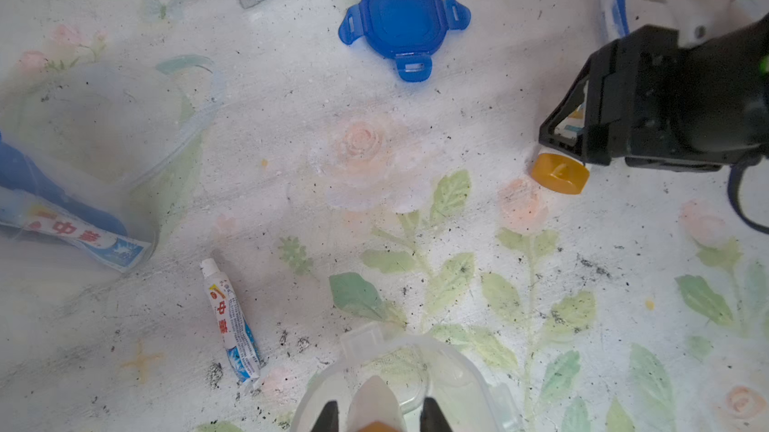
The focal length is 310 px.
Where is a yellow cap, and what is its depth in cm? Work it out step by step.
Position in the image: (561, 174)
Opposite edges: (535, 163), (585, 184)
Apparent size = √((585 − 535)² + (184 − 163)²) = 54 px
Physical size ≈ 4.5 cm
Depth = focal length × physical size ÷ apparent size = 310 × 4.5 ÷ 54 = 25.8 cm
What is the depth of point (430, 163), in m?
0.279
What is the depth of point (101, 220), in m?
0.217
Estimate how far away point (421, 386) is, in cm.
24.1
